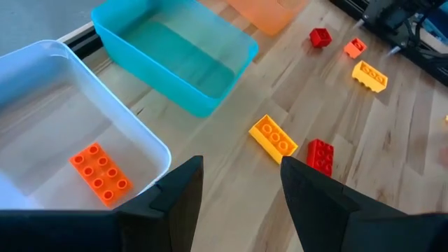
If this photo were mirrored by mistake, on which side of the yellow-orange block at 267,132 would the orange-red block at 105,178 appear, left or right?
right
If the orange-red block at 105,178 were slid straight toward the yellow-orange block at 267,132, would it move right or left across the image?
right
